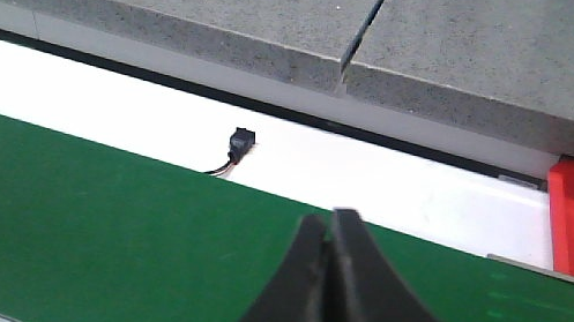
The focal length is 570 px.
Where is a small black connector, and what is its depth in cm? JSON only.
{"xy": [244, 137], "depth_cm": 55.7}
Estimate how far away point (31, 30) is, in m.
0.66
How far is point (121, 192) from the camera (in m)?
0.41
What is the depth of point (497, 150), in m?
0.56
